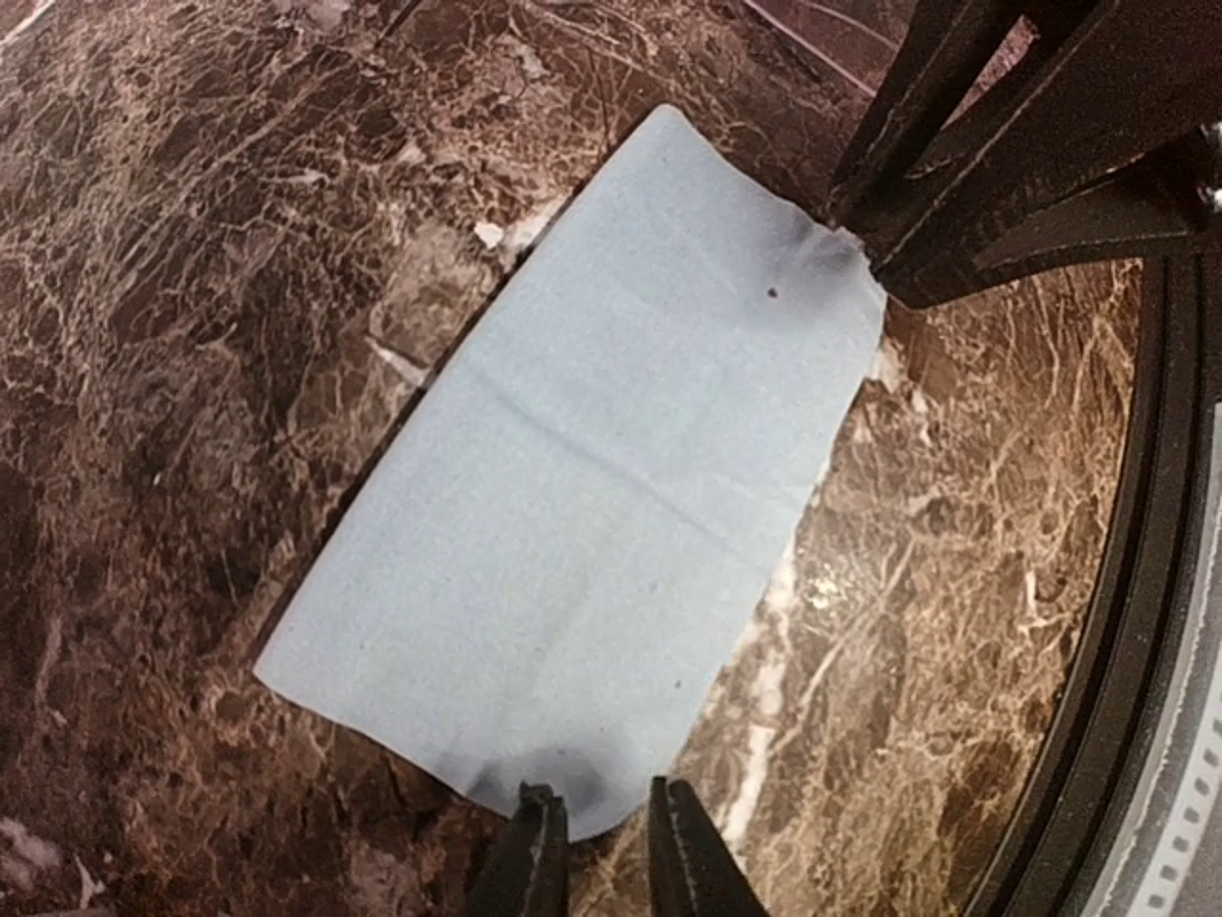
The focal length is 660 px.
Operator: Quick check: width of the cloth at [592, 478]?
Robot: 7.0 cm
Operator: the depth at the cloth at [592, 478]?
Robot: 11.5 cm
